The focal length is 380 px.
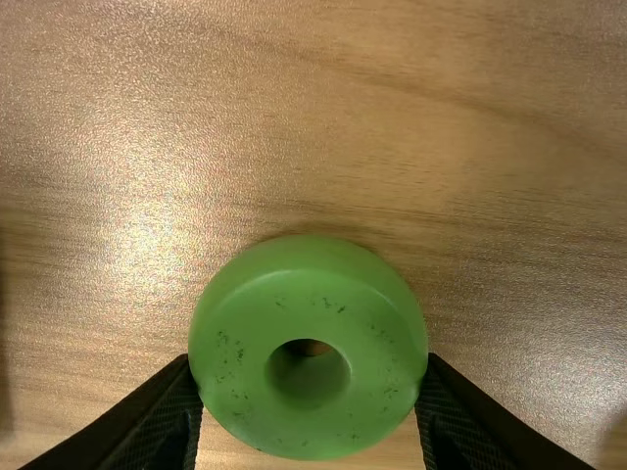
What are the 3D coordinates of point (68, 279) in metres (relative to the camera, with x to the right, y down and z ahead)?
(-0.061, 0.011, 0.096)

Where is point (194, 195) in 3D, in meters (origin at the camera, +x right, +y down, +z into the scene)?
(-0.026, -0.010, 0.088)

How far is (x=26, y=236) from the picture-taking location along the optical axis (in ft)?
0.306

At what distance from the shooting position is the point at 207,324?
7.8cm

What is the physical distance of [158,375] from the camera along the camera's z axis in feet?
0.258

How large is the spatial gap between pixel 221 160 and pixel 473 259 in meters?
0.063

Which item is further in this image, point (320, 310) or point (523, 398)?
point (523, 398)

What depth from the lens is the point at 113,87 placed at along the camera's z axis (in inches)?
3.21

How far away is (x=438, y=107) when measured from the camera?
80 mm

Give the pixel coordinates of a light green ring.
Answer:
[246,377]

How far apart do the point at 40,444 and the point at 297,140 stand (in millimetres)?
119

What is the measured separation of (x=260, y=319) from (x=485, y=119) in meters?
0.063

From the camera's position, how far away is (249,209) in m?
0.088

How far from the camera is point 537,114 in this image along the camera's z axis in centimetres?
7.9

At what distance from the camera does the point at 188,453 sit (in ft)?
0.279

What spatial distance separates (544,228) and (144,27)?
9.8cm
